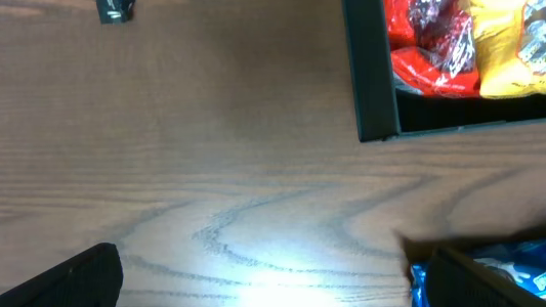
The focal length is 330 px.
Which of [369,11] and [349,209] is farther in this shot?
[349,209]

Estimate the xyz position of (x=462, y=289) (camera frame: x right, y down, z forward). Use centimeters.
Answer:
(4.4, 3.2, 7.8)

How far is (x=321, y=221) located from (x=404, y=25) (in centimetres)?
17.6

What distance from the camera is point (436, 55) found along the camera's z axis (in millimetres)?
241

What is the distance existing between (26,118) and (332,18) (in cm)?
29.0

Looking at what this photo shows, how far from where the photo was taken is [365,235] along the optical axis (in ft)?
0.984

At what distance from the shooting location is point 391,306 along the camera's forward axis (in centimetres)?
30.0

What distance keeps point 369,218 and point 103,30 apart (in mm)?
293

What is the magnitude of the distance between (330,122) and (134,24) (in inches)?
7.79

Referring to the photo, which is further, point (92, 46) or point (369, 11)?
point (92, 46)

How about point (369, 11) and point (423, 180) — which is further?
point (423, 180)

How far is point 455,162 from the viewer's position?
30.2cm

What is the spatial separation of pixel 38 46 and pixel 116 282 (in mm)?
291

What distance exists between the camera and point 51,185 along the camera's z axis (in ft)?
0.961

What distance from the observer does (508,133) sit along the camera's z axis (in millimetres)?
304

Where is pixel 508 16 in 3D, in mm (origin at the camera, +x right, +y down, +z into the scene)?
(172, -100, 239)

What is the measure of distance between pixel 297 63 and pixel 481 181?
7.85 inches

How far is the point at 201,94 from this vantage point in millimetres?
297

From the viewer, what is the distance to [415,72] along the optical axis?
241mm

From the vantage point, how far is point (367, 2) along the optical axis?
23.6 cm

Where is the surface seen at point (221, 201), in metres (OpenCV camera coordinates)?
(-0.046, 0.042, 0.297)
